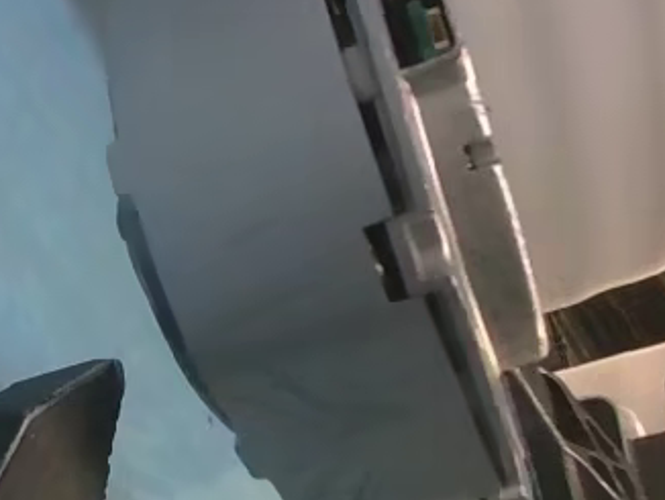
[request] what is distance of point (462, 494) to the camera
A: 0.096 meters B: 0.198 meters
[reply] A
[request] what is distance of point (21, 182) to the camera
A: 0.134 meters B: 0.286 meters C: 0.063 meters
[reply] B
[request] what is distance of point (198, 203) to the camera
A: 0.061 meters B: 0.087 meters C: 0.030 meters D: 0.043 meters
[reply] B
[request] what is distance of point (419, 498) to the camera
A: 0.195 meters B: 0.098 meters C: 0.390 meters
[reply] B
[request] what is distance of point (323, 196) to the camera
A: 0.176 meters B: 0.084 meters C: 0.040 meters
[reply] B
